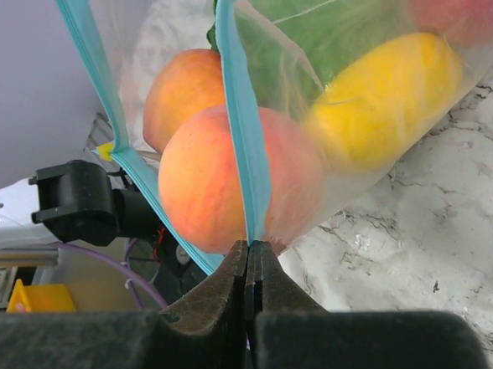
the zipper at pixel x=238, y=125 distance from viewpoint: 125 mm
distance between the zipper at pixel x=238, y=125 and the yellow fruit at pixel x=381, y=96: 93 mm
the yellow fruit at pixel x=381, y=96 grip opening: 56 mm
